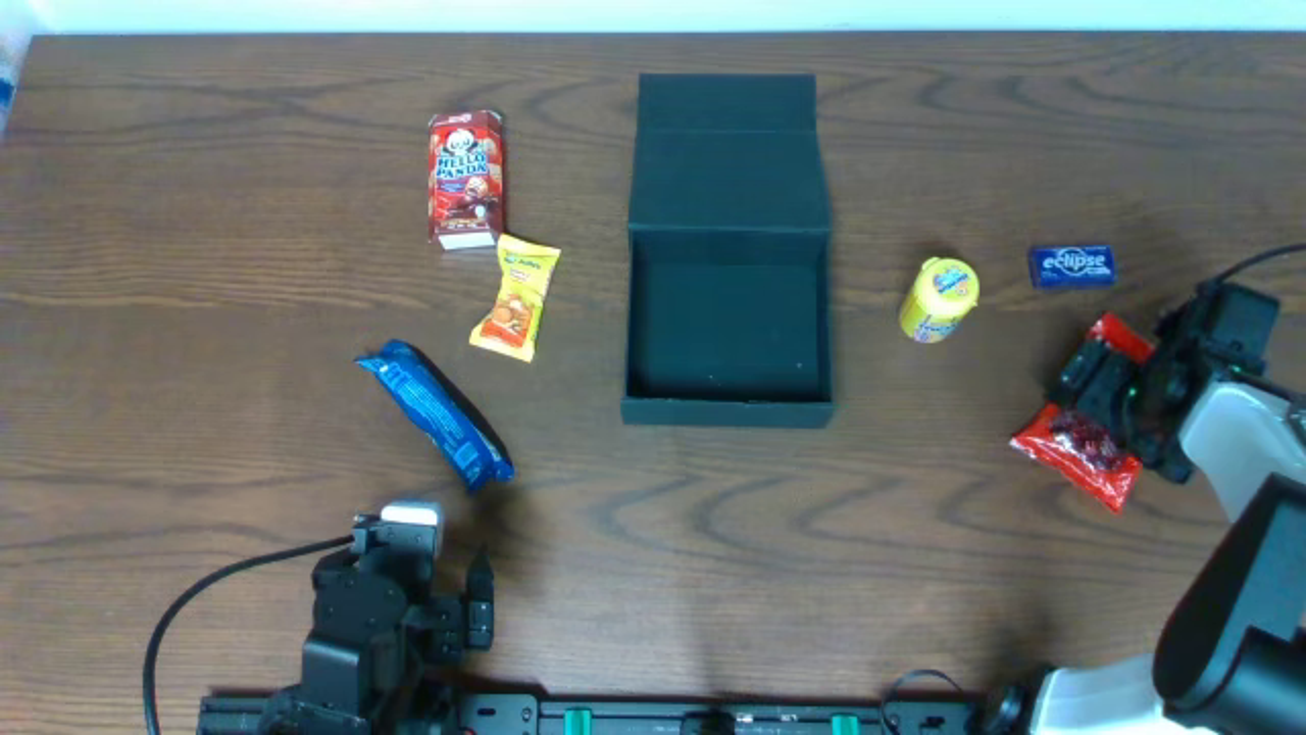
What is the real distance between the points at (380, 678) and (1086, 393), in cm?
62.2
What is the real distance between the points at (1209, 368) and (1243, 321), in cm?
9.1
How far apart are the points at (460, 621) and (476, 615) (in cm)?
2.5
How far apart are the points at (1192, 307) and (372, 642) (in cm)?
65.0
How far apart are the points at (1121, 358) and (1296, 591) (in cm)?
40.8
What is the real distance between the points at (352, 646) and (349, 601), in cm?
3.8
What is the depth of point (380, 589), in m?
0.603
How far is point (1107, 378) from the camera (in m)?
0.814
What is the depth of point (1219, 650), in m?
0.439
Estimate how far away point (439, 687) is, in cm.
71.4
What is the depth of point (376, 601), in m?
0.593
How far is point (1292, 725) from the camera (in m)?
0.434
